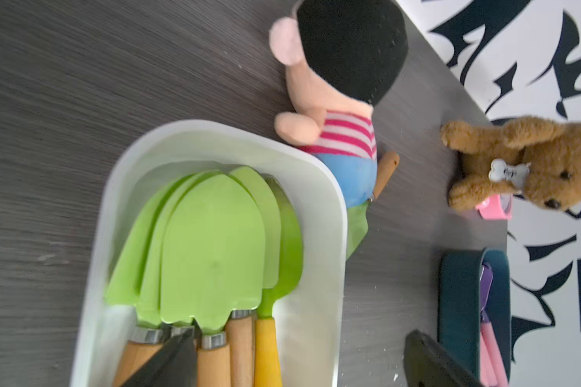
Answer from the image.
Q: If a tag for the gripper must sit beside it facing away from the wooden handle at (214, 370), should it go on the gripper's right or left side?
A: Right.
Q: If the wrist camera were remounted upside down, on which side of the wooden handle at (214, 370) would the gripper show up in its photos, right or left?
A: Left.
